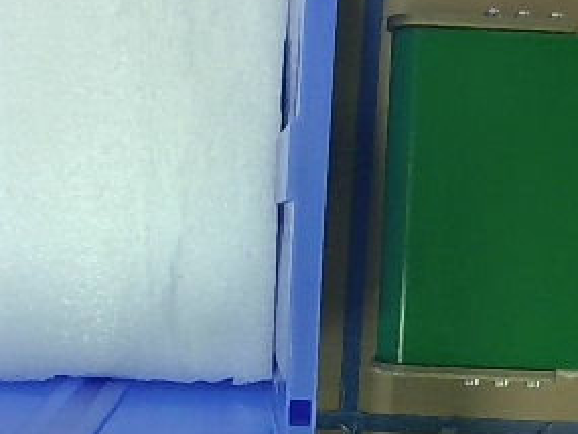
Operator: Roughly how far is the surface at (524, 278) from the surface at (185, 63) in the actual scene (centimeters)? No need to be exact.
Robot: 19 centimeters
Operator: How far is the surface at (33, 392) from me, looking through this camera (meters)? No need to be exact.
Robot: 0.44 meters
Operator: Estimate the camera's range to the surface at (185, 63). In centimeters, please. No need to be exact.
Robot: 45 centimeters
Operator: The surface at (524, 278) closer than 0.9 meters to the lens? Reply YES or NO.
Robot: YES
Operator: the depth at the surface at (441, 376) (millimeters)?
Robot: 421 millimeters
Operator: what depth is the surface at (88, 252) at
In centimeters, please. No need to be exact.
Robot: 45 centimeters
